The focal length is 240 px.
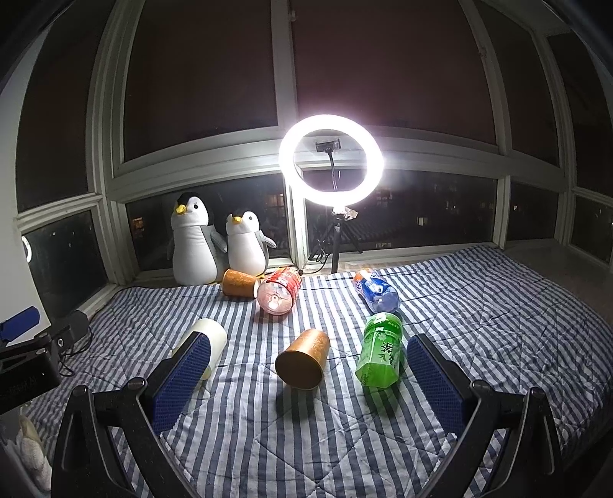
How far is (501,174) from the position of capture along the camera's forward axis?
685 millimetres

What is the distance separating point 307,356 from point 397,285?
0.381m

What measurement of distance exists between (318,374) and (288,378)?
0.049 meters

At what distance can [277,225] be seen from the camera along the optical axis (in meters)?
0.784

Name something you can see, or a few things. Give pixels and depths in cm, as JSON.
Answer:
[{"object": "bronze cup", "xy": [302, 360], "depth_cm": 31.4}]

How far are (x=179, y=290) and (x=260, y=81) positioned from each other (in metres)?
0.697

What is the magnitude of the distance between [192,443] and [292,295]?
34.9cm

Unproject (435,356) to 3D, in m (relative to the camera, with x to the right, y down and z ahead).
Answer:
(0.055, 0.039, 0.086)

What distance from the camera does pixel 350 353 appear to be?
1.278 ft

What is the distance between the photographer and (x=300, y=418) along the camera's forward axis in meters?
0.271

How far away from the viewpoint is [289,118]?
0.611m

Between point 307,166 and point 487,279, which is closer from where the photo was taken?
point 487,279

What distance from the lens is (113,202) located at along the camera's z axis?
2.135ft

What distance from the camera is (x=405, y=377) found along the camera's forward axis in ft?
1.038

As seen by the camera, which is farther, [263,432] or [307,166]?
[307,166]

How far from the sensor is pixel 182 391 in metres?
0.079

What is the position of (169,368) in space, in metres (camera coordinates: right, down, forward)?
(-0.055, 0.042, 0.077)
